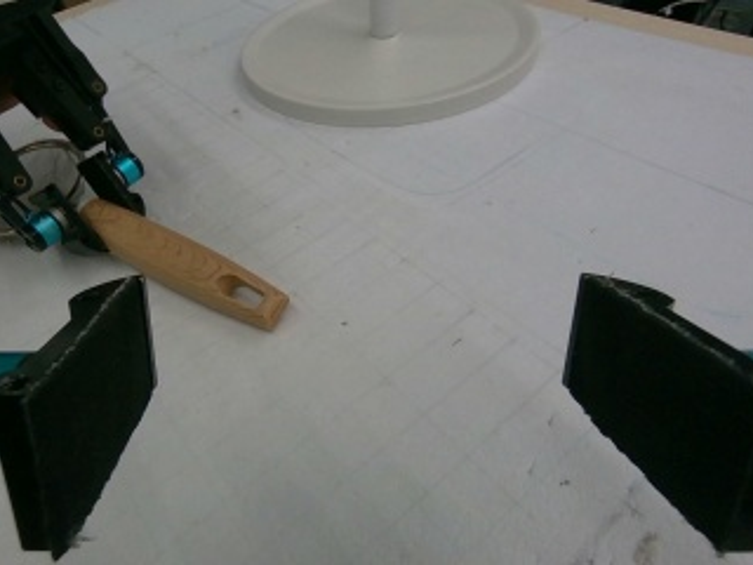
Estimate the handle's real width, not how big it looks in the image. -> 0.02 m
